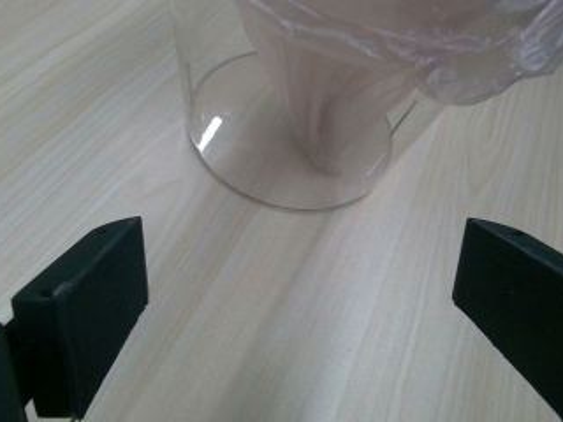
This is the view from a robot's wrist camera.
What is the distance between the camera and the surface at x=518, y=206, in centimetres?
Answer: 25.9 centimetres.
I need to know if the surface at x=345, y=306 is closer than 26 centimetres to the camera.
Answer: yes
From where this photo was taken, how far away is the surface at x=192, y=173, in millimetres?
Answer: Around 229 millimetres.
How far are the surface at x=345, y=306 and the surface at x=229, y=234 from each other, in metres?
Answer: About 0.074 metres apart.
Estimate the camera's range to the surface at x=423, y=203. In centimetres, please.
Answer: Close to 24.7 centimetres.
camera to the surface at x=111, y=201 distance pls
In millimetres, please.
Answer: Maybe 211 millimetres.
